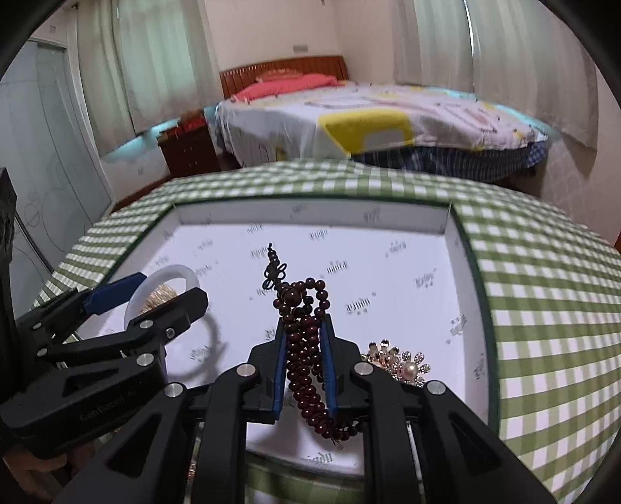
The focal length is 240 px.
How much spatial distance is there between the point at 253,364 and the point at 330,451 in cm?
7.3

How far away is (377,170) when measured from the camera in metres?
0.379

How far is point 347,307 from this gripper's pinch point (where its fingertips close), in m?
0.049

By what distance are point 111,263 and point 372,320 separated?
0.354 meters

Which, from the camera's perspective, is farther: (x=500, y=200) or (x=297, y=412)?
(x=500, y=200)

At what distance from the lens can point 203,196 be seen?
1.146ft

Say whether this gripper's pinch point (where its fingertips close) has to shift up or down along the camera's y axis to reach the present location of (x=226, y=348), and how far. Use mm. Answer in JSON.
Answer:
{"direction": "down", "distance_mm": 22}

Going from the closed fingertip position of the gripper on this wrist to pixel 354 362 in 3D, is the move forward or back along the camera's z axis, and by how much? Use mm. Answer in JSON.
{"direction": "back", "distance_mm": 48}

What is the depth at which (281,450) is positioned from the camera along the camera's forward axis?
0.335 feet

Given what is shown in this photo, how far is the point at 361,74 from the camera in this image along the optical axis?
72.06 inches

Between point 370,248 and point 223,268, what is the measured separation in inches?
5.40

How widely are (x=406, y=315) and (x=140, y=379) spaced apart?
6.24 inches

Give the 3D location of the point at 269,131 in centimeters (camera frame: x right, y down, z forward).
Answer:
(-9.4, -39.0, 60.6)

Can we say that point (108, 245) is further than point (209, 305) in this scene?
Yes

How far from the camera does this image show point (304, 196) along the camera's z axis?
23.0 centimetres

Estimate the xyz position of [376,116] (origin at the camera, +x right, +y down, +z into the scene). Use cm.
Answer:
(15.0, -30.2, 39.6)

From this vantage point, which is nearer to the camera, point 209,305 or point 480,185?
point 209,305

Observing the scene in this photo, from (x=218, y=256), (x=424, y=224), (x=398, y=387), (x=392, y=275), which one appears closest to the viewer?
(x=398, y=387)

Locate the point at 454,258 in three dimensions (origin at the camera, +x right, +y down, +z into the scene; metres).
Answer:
(0.127, -0.007, 0.170)

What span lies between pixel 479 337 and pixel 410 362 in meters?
0.047

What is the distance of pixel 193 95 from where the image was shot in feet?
5.292

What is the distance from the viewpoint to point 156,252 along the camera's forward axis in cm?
26.0

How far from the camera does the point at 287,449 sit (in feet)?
0.335

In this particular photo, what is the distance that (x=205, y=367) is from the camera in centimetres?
14.6

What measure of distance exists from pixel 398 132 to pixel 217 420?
53.9 centimetres

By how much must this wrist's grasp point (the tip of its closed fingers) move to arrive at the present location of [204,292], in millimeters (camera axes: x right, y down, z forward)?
(-59, -21, 2)

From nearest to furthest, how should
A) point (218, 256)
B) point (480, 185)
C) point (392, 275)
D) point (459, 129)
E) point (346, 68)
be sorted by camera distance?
point (392, 275), point (218, 256), point (480, 185), point (459, 129), point (346, 68)
